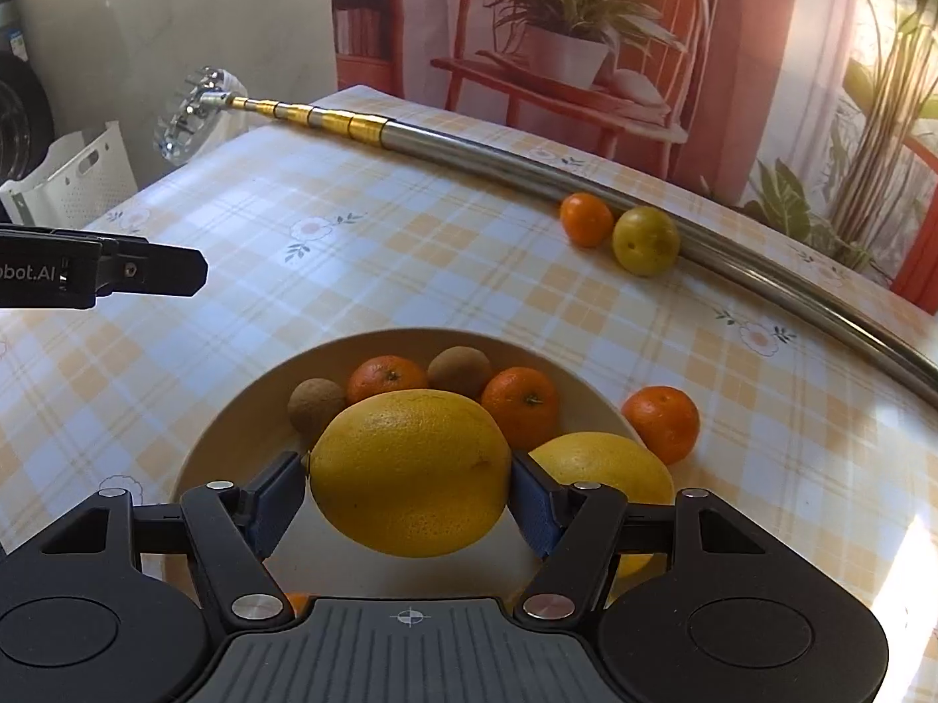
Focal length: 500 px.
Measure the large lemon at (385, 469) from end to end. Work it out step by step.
Physical size ≈ 5.2 cm
Edge pixels: (309, 462), (509, 482)
Apparent size = √((509 − 309)² + (482 − 462)²) = 201 px
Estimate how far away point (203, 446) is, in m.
0.19
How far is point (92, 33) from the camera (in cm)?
95.5
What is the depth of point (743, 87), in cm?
50.0
